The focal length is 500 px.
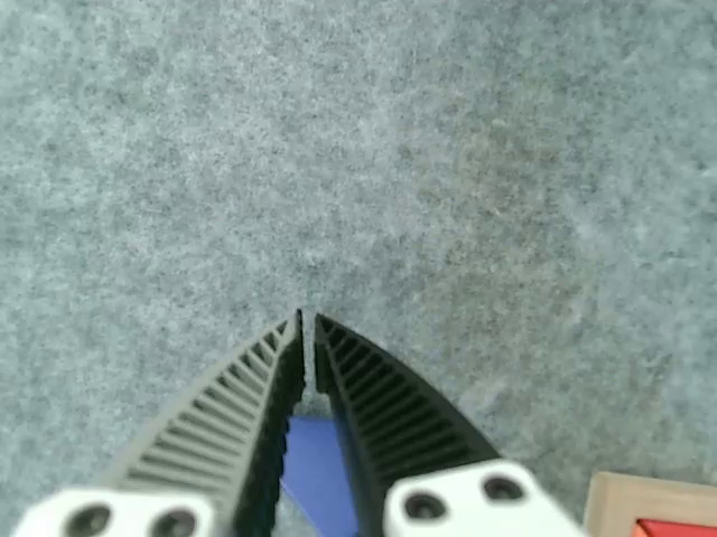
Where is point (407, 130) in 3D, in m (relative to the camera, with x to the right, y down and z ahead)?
(0.015, -0.041, 0.151)

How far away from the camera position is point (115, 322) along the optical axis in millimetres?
141

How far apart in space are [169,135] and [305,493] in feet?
0.35

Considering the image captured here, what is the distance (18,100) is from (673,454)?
22.1 centimetres

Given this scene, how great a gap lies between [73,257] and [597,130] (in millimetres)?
159

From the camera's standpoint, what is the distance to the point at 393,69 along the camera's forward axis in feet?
0.49

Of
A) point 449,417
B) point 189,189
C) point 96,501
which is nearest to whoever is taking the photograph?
point 96,501

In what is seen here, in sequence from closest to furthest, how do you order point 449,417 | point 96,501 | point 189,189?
point 96,501 → point 449,417 → point 189,189

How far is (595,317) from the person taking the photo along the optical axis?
157 mm

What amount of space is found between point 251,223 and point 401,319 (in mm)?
52

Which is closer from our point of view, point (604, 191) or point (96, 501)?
point (96, 501)

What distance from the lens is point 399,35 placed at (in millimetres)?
151

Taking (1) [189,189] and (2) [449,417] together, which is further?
(1) [189,189]

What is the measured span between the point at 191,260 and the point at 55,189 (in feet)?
0.14

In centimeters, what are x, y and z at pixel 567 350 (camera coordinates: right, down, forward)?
(6.5, 2.5, 15.6)

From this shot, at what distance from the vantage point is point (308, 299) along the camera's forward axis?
0.481 feet

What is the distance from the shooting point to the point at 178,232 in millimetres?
143

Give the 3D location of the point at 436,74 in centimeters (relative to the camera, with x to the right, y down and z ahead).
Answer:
(2.4, -5.8, 15.2)

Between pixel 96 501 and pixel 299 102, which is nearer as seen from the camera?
pixel 96 501

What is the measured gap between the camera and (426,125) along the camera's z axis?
0.15 m

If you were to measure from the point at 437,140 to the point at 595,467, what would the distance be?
11.1 cm

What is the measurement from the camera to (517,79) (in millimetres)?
155

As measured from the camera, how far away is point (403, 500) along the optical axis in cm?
7.1
